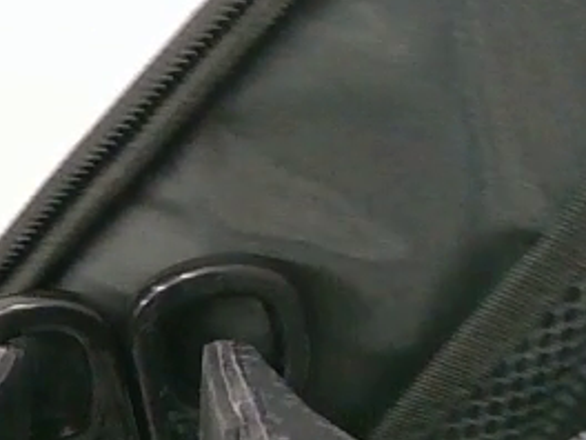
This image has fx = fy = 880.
Q1. What's the straight distance from the surface at <203, 156> over to the surface at <296, 381>?
A) 3.7 inches
B) 1.7 inches
A1. B

Q2. the depth at the surface at <576, 152>?
A) 5.9 inches
B) 11.6 inches
A2. A

Q3. Find the real distance, not the image one, between the surface at <289, 214> and the surface at <465, 118>.
A) 0.8 inches
B) 0.5 inches
C) 1.2 inches
A3. C

Q4. Give me the depth of the surface at <289, 214>.
A) 5.8 inches
B) 9.4 inches
A4. A

Q5. What is the distance between the camera and the surface at <465, 118>?
A) 5.7 inches
B) 8.7 inches
A5. A

Q6. What's the depth of the surface at <334, 332> in this frame?
A) 6.2 inches
B) 21.4 inches
C) 11.5 inches
D) 40.0 inches
A6. A

Q7. Range to the surface at <203, 156>?
A) 5.7 inches
B) 2.9 inches
A7. A

